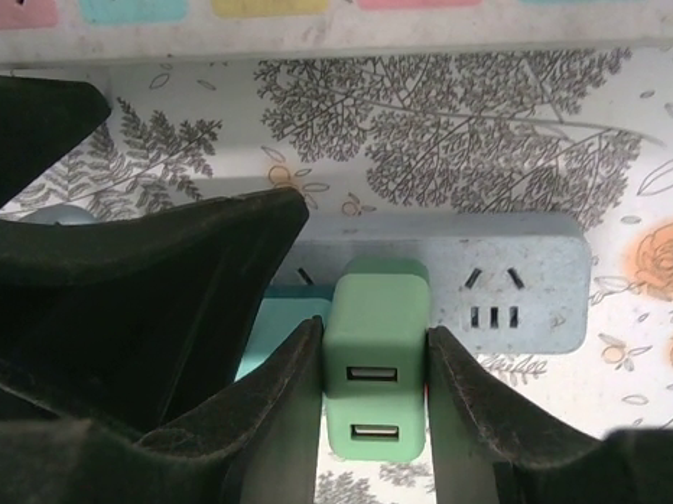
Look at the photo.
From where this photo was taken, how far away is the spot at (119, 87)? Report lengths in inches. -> 8.5
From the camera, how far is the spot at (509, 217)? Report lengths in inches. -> 7.5
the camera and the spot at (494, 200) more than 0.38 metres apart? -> Nope.
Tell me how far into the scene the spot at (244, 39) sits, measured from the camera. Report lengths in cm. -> 16.6
